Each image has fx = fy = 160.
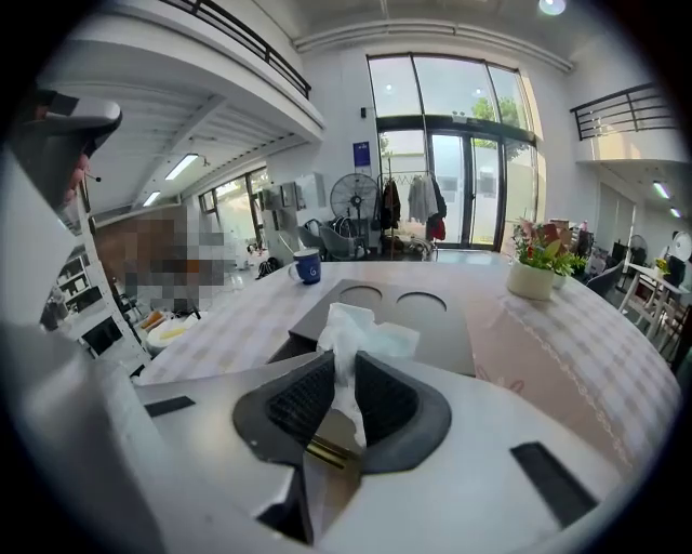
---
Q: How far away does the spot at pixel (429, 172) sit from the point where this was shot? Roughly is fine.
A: That's 2.7 m.
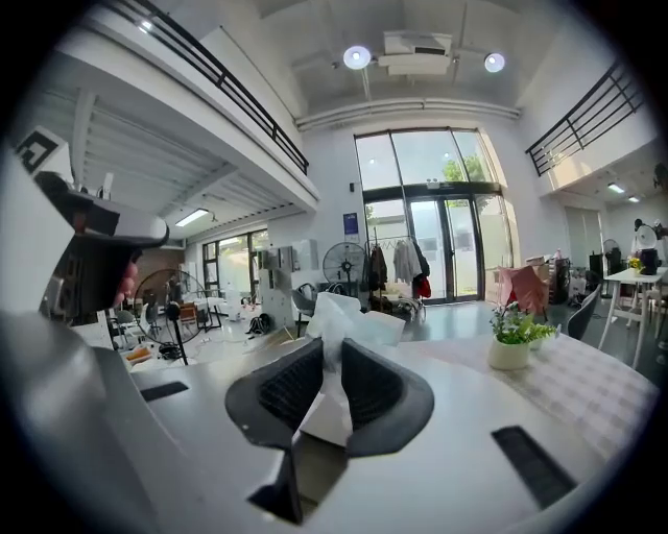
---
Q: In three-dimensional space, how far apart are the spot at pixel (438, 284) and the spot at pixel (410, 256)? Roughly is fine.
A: That's roughly 1.2 m.
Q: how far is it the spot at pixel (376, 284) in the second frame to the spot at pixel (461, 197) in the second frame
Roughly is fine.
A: Close to 2.9 m.
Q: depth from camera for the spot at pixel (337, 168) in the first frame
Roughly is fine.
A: 2.9 m from the camera.
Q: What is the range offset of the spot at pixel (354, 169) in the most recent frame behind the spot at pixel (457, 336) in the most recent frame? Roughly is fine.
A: 1.6 m.
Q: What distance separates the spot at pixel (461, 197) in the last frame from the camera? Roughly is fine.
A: 3.0 m.
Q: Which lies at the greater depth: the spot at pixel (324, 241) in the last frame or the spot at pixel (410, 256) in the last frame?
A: The spot at pixel (324, 241) in the last frame sits farther back.
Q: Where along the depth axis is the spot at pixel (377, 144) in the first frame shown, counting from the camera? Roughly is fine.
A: It's roughly 2.6 m from the lens.
